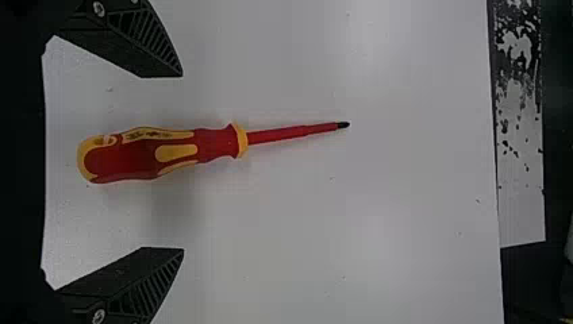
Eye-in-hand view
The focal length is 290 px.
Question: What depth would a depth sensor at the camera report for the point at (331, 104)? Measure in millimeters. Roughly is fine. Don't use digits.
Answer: Two hundred sixty-one millimetres.

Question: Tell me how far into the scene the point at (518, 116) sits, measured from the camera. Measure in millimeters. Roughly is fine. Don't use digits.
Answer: One thousand five hundred sixty-seven millimetres.

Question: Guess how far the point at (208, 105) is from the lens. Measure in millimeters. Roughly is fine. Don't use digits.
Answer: Two hundred twenty-one millimetres.

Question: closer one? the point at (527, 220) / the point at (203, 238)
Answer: The point at (203, 238).

